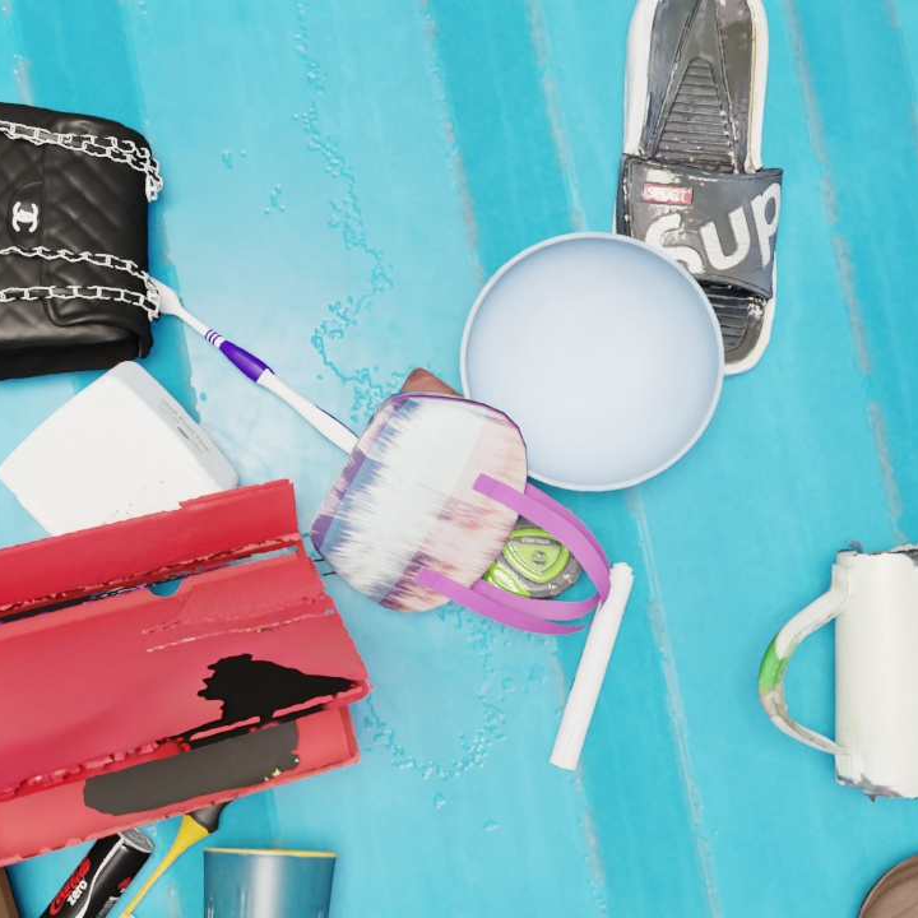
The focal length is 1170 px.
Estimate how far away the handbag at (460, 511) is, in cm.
67.6
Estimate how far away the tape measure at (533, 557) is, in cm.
72.5
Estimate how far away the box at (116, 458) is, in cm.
70.1
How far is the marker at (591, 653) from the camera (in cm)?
73.0
